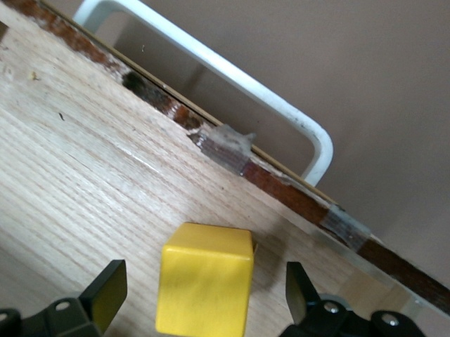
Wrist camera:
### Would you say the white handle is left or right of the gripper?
left

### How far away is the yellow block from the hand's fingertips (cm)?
2.5

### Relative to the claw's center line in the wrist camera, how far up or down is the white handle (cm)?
15.0 up

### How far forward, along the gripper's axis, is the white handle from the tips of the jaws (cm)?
0.9

